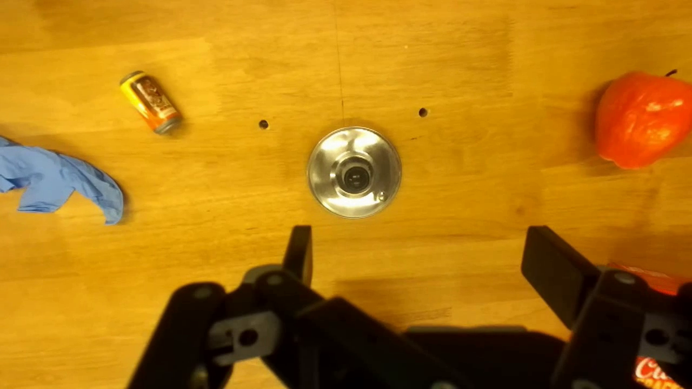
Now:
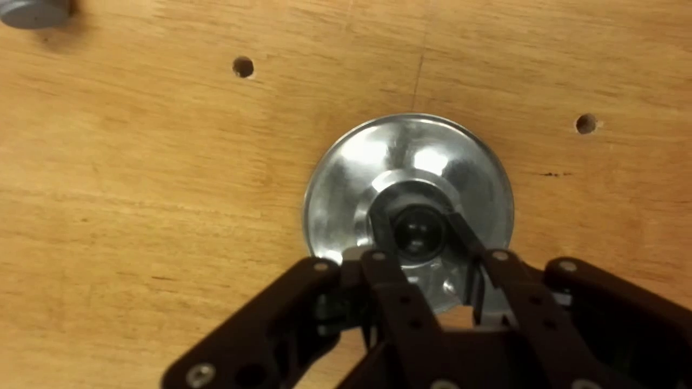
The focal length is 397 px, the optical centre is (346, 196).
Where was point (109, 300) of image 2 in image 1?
[228, 244]
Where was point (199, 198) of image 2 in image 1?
[258, 188]
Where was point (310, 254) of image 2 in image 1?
[316, 200]
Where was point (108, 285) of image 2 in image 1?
[227, 238]
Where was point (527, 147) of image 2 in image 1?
[400, 129]
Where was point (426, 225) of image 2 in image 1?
[359, 175]
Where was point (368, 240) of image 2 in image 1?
[338, 187]
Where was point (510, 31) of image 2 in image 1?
[378, 80]
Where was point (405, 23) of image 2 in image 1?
[331, 88]
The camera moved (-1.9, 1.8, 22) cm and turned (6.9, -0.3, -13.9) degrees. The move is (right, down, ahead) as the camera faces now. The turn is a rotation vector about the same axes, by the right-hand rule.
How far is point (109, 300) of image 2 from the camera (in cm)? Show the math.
In image 1: (228, 244)
Lens distortion: small
With the camera's turn undone = (228, 244) rotated by (-6.9, 0.3, 13.9) degrees = (214, 263)
Disparity in x = 214 - 109 = 105 px
Pixels from centre = 214 - 346 = -132 px
Depth = (focal length * move right - pixels from centre * move ahead) / disparity = (397 * (-1.9) - (-132) * 22) / 105 = (-754.3 - (-2904)) / 105 = 2149.7 / 105 = 20.5 cm
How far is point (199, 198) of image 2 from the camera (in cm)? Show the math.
In image 1: (258, 188)
Lens distortion: small
With the camera's turn undone = (258, 188) rotated by (-6.9, 0.3, 13.9) degrees = (259, 215)
Disparity in x = 259 - 199 = 60 px
Pixels from centre = 259 - 346 = -87 px
Depth = (focal length * move right - pixels from centre * move ahead) / disparity = (397 * (-1.9) - (-87) * 22) / 60 = (-754.3 - (-1914)) / 60 = 1159.7 / 60 = 19.3 cm
